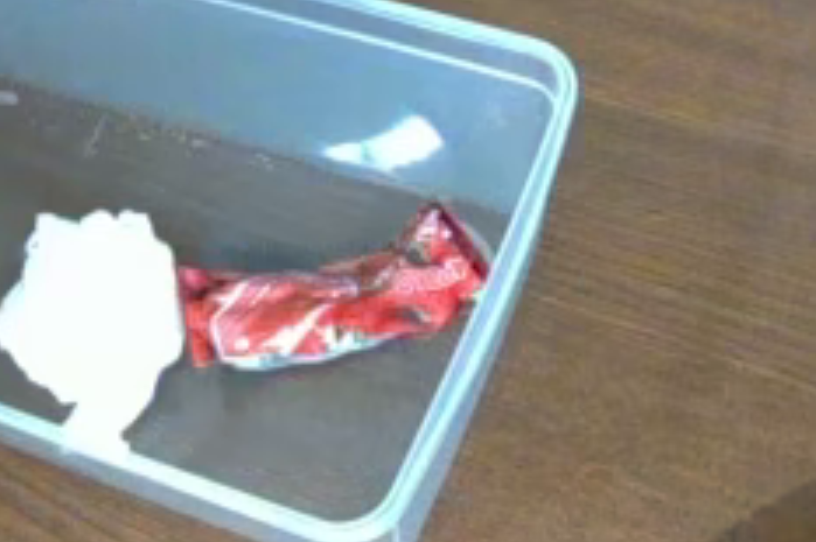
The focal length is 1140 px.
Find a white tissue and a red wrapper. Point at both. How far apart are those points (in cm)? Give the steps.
White tissue: pixel (92, 305), depth ~ 44.4 cm
Red wrapper: pixel (302, 316), depth ~ 43.1 cm
Gap in the image plane ~ 8.3 cm
Depth gap = 44.4 - 43.1 = 1.3 cm
Straight-line distance = sqrt(gap in the image plane**2 + depth gap**2) = sqrt(8.3**2 + 1.3**2) = 8.4 cm
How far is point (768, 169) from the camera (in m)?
0.465
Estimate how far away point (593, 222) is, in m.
0.466
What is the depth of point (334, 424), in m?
0.440
